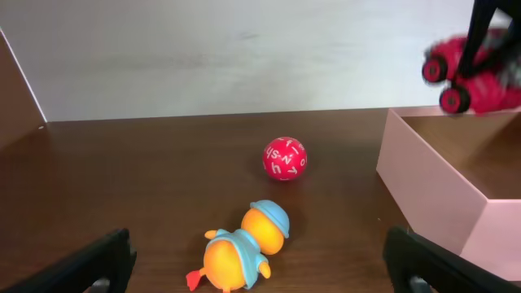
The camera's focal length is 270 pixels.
If a point cloud filter discards everything nearer than a cutoff distance, which of the red ball or the duck could survive while the other is cut?
(1) the red ball
(2) the duck
(1) the red ball
Moving straight from the camera at a steady speed, which of the duck or the red ball would be reached later?
(1) the red ball
(2) the duck
(1) the red ball
